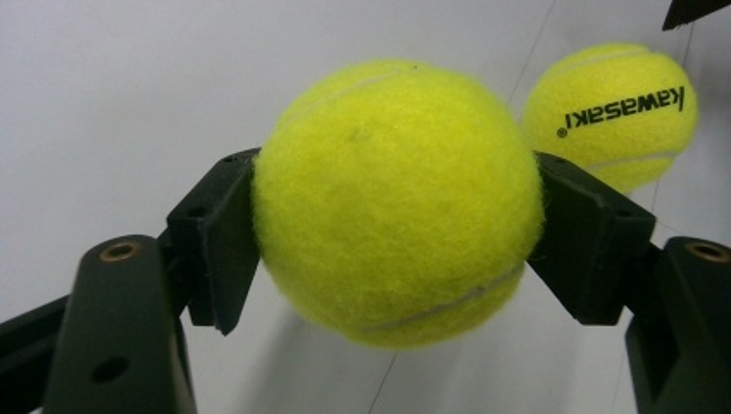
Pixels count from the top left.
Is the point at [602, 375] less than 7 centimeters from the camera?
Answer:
No
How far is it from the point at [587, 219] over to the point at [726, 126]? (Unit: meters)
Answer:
About 0.24 meters
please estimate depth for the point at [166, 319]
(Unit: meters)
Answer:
About 0.06 meters
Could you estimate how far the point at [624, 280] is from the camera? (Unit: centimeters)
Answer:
About 8 centimeters
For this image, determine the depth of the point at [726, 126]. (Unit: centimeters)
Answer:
About 23 centimeters
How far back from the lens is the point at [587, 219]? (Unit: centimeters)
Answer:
About 8 centimeters
